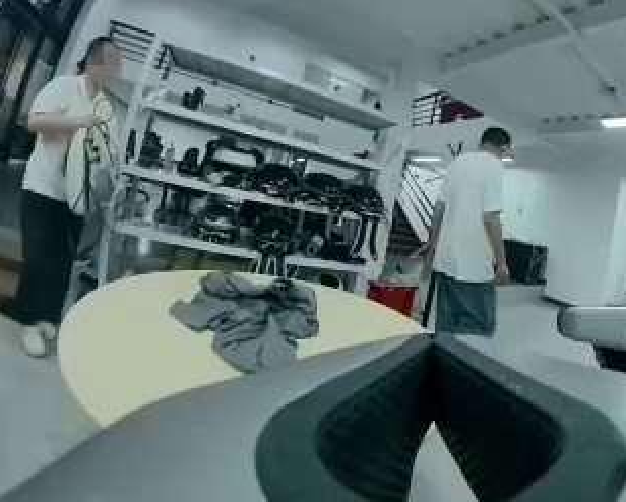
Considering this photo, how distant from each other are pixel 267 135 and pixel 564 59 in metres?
2.688

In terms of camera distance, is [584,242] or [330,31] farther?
[584,242]

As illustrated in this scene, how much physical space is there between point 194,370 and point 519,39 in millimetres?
2892

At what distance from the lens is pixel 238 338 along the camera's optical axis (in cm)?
76.3

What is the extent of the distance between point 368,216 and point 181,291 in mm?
1601

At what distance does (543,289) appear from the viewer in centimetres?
427.2

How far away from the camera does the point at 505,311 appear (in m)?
3.720

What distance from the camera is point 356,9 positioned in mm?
2294

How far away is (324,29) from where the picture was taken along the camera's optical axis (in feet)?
8.235

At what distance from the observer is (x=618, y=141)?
2756 millimetres

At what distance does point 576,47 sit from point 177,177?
128.35 inches

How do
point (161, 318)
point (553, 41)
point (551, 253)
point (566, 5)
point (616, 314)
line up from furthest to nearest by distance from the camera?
point (551, 253) → point (553, 41) → point (566, 5) → point (161, 318) → point (616, 314)

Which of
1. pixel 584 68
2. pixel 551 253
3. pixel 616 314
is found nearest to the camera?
pixel 616 314

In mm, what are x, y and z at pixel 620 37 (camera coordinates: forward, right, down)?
(1148, 2221, -1580)

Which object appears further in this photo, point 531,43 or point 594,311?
point 531,43

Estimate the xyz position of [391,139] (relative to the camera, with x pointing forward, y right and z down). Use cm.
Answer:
(252.7, 65.6, -98.5)

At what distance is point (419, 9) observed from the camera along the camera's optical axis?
197.8cm

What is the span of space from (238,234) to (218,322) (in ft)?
5.118

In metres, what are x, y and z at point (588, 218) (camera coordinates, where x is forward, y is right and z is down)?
(3.471, 4.186, -0.333)

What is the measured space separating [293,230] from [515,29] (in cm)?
246.5

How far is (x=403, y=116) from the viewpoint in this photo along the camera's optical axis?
2.717 metres

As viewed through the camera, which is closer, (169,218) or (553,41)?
(553,41)

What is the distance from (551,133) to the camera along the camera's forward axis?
3098mm
